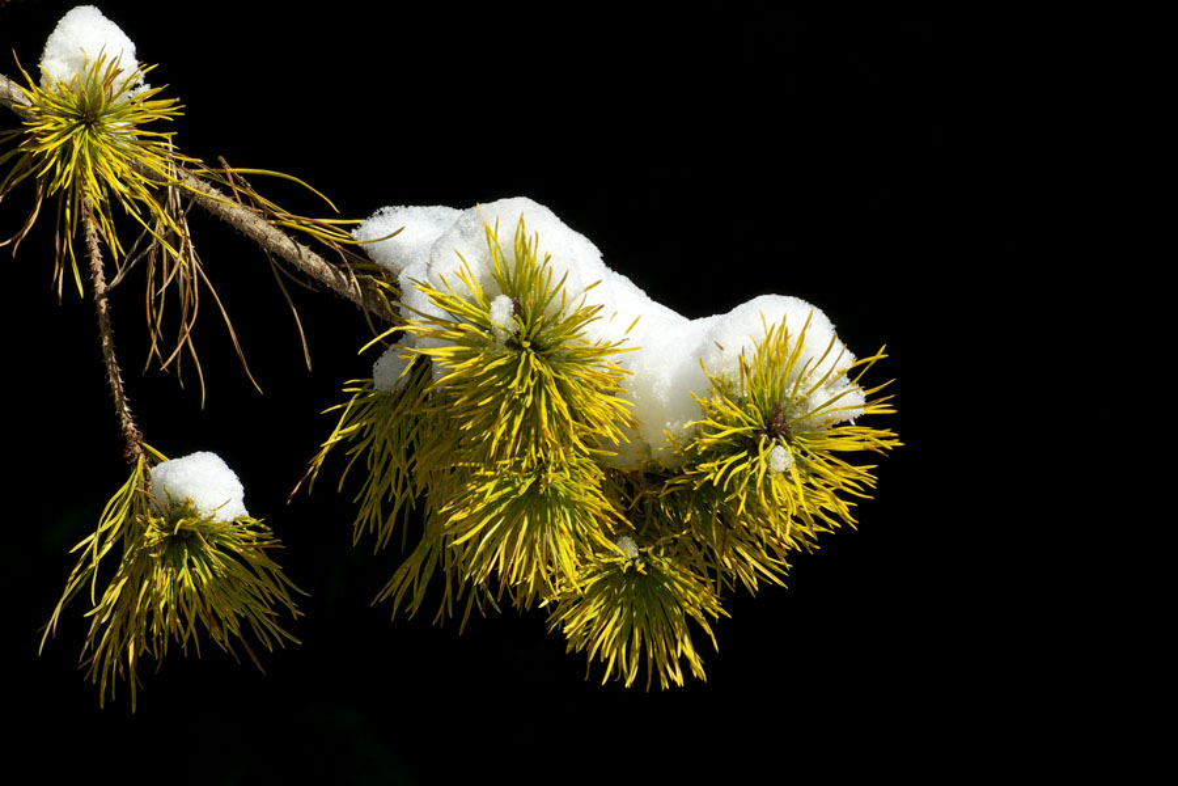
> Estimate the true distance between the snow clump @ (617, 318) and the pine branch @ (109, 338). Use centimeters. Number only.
26.5
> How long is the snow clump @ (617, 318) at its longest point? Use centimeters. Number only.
22.5
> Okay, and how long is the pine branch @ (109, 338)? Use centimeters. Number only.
13.3
